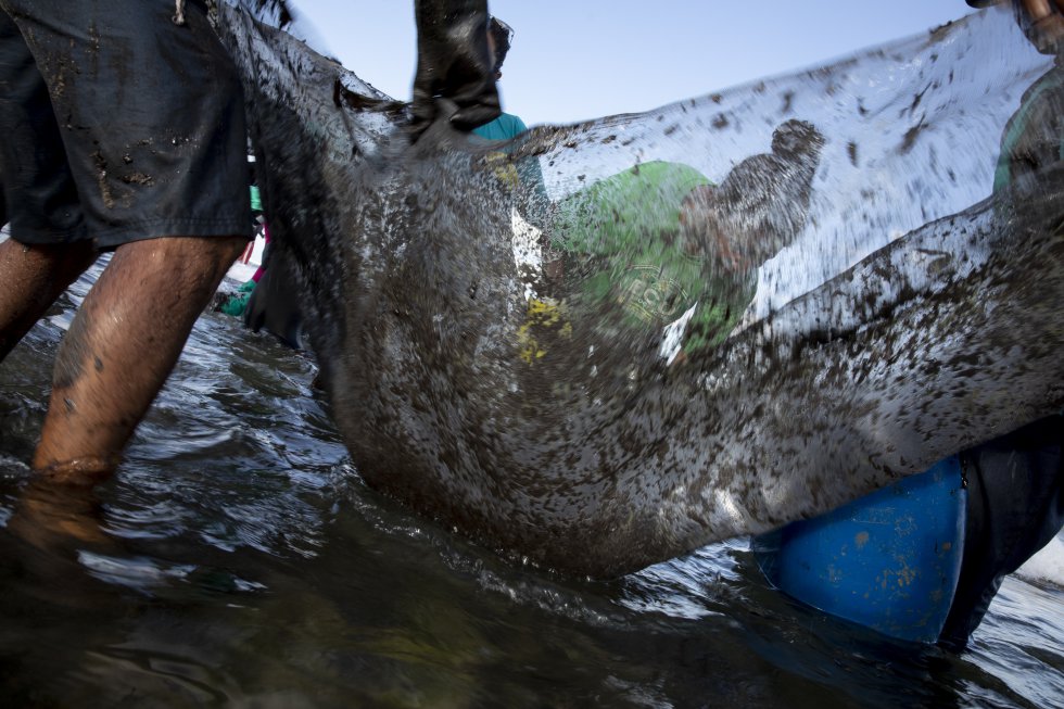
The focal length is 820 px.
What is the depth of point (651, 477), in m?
1.08
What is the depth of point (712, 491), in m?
1.06
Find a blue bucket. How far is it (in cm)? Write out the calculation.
Pixel: (878, 556)
Endpoints: (772, 584), (963, 532)
Size in pixels = sqrt((963 - 772)^2 + (584 - 532)^2) = 198 px
Physical size: about 30.0 cm
Depth = focal length * physical size / size in pixels = 820 * 30.0 / 198 = 124.2 cm
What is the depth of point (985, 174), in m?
0.94
